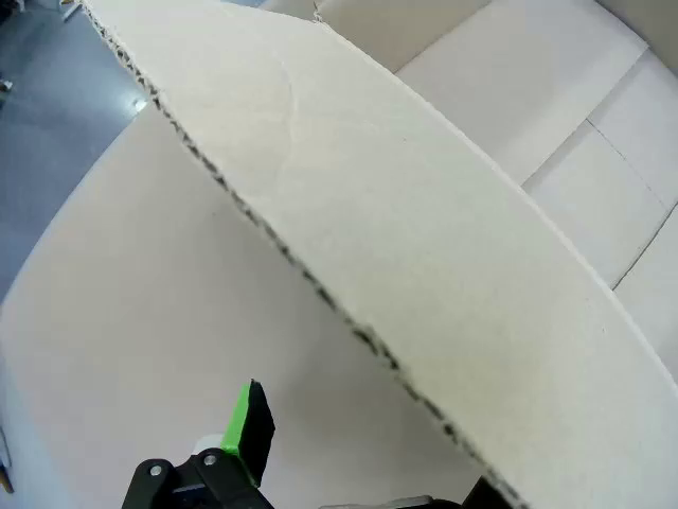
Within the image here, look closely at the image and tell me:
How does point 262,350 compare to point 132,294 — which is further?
point 132,294

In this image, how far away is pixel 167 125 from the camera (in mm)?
300

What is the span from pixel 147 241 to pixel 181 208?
42 mm

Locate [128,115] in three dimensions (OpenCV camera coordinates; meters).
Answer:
(-0.934, -0.646, 1.456)

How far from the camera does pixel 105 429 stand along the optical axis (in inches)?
11.10

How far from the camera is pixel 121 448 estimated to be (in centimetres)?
27.6

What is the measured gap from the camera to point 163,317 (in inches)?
10.98

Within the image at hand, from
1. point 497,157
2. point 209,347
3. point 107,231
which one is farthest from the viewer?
point 107,231

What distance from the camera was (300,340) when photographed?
10.02 inches

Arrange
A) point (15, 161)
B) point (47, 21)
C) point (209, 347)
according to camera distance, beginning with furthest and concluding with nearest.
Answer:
point (47, 21) → point (15, 161) → point (209, 347)

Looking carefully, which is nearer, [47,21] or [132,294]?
[132,294]

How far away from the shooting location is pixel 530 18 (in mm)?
243

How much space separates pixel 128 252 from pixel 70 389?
0.157 metres

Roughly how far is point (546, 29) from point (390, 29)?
0.466 feet

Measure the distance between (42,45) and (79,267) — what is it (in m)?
2.862

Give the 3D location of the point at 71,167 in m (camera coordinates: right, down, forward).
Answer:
(-1.287, -0.448, 1.506)

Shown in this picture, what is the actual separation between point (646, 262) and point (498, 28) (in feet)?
0.687

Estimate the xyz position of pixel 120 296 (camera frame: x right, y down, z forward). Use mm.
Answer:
(-186, 31, 291)

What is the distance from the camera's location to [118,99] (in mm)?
1493

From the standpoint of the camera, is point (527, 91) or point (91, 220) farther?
point (91, 220)

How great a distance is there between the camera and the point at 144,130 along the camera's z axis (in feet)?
1.002

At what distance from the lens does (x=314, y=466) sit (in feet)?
0.793
